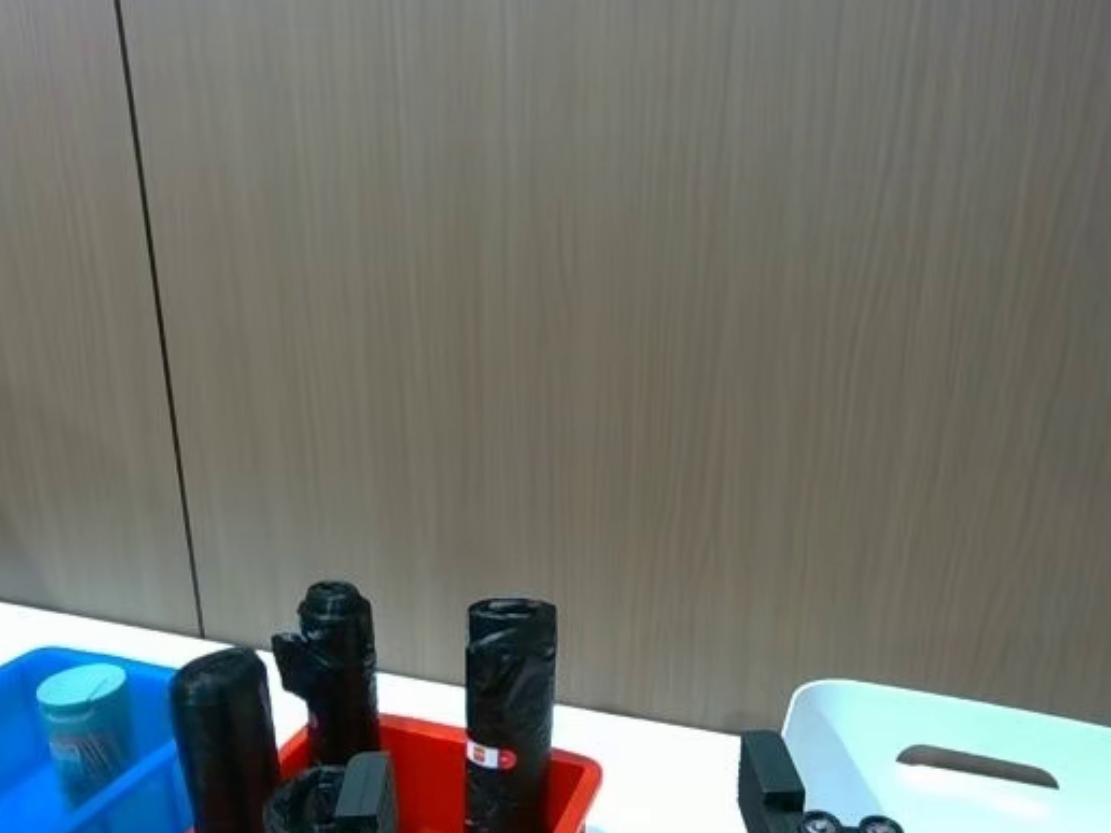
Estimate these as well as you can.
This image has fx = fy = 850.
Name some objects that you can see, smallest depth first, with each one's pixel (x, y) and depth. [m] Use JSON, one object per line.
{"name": "black plastic bag roll", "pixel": [330, 664], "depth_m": 0.444}
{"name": "blue cylindrical container", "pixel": [85, 709], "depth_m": 0.490}

